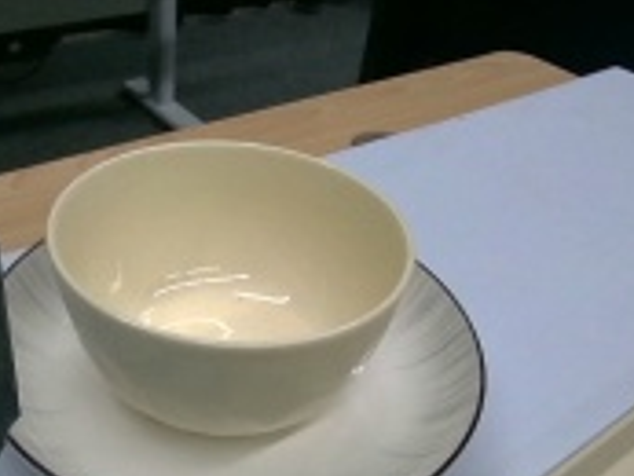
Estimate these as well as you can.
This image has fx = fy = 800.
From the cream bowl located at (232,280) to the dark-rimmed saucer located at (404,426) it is 97 mm.
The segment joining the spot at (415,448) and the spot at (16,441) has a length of 132 mm.
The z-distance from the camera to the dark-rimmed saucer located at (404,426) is 285 mm.
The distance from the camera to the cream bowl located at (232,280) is 333 mm.
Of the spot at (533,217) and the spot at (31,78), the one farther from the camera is the spot at (31,78).
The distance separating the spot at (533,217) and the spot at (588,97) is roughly 198 mm.
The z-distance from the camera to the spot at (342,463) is 270 mm.
